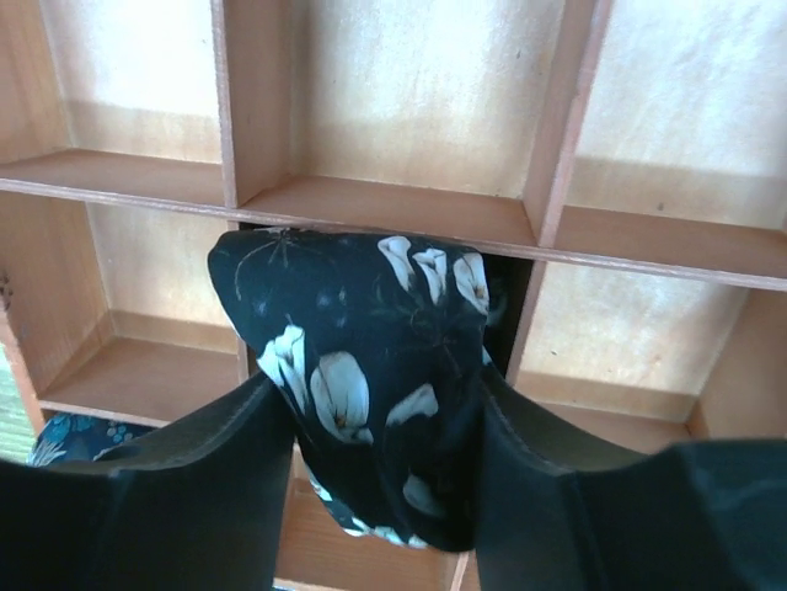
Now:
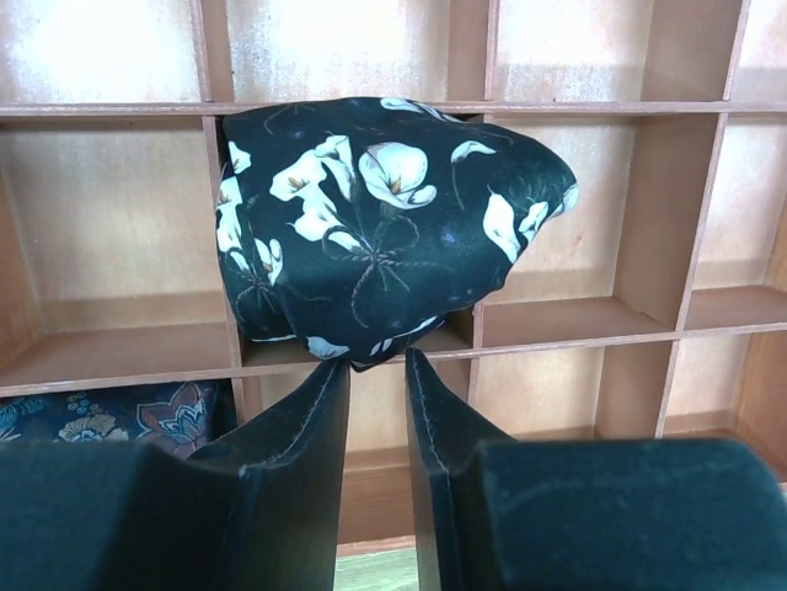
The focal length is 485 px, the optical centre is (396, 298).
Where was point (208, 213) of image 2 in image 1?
hidden
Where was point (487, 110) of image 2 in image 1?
[539, 257]
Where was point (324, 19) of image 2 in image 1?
[393, 86]
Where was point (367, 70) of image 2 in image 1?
[434, 146]
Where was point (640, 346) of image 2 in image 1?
hidden
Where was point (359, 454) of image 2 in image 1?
hidden
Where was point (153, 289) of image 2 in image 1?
[203, 319]
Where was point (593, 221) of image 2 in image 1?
[680, 343]
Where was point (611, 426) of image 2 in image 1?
hidden
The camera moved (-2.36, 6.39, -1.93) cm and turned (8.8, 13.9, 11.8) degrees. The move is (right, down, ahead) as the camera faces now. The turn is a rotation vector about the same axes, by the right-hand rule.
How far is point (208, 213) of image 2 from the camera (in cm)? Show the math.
Same point in image 1: hidden, so can't triangulate
Estimated depth: about 19.0 cm
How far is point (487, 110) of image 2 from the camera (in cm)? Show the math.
Same point in image 1: (539, 257)
Lens distortion: small
Without the rotation = (539, 257) rotated by (-8.8, -13.9, -11.8) degrees = (414, 316)
Shift in y = 316 - 110 = 206 px
Pixels from centre = 316 - 298 = 18 px
Depth = (focal length * move down - pixels from centre * move ahead) / shift = (485 * 6.39 - 18 * (-1.93)) / 206 = (3099.15 - (-34.74)) / 206 = 3133.89 / 206 = 15.2 cm
